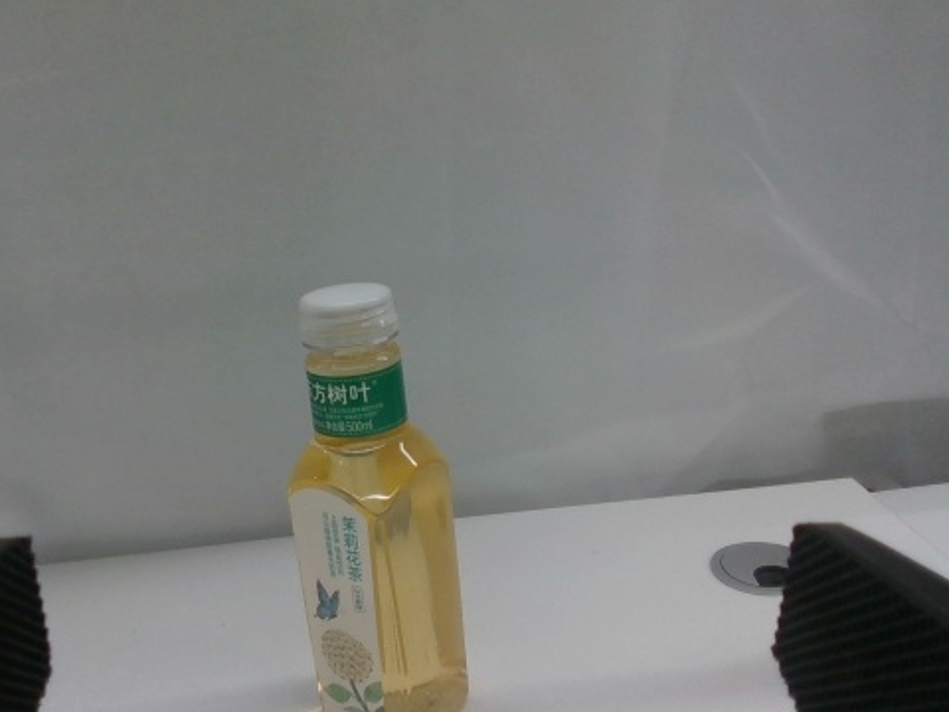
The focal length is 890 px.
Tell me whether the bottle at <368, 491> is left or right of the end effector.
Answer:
left
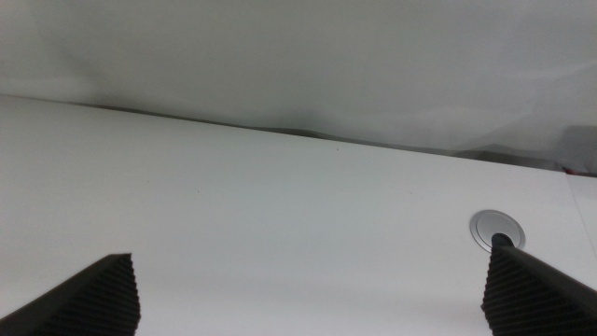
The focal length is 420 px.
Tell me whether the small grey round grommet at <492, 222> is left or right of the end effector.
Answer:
right
